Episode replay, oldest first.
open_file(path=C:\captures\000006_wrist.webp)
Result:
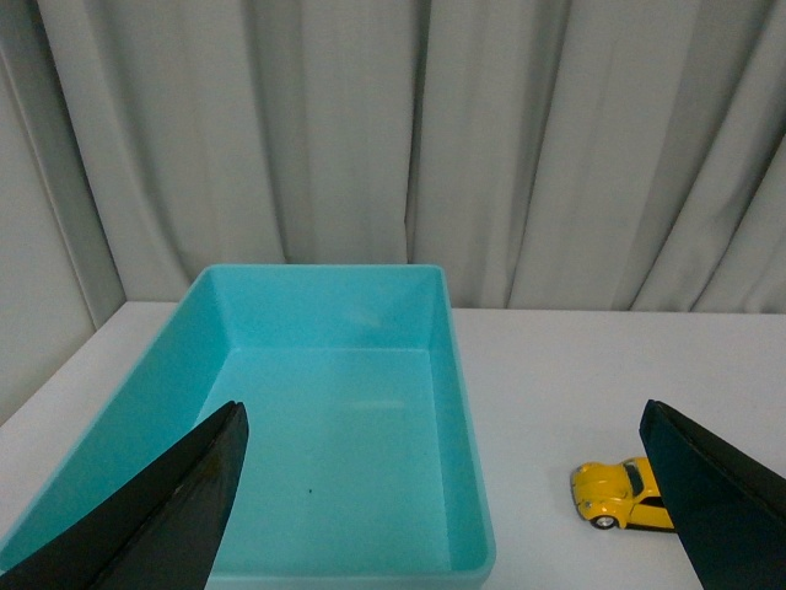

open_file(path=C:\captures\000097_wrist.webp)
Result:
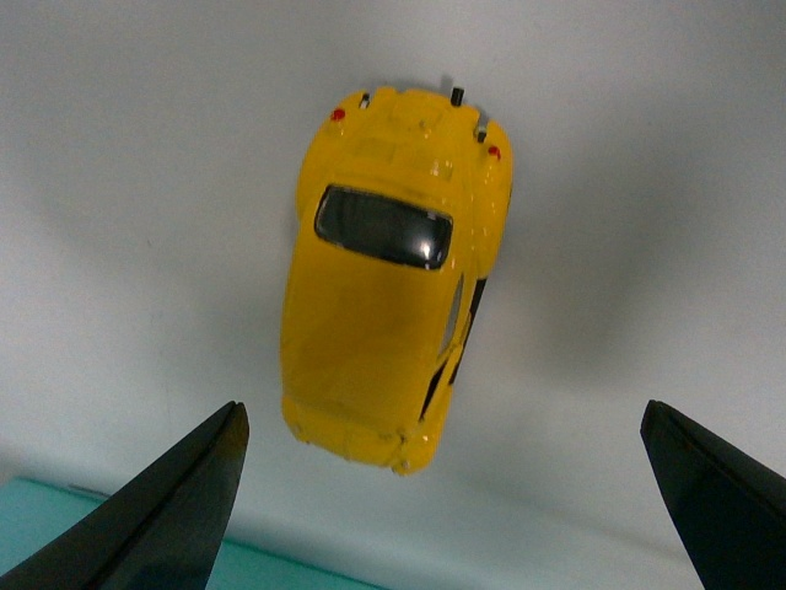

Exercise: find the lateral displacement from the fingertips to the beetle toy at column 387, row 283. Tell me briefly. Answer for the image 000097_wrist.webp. 0.4 inches left, approximately.
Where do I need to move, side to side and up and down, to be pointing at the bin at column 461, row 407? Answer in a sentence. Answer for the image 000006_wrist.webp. That's 1.4 inches right and 5.8 inches down.
